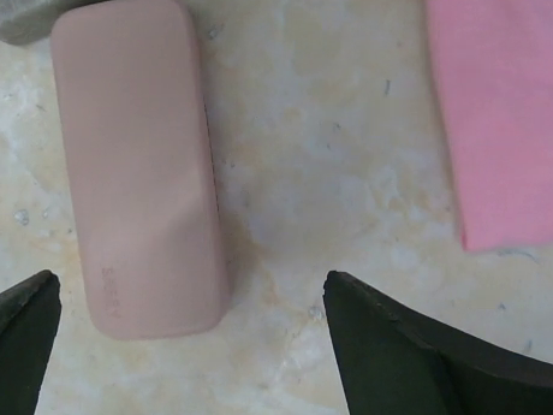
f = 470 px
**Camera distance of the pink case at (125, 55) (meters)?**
0.220 meters

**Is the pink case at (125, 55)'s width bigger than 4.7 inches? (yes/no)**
no

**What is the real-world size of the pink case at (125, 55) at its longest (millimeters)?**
160 millimeters

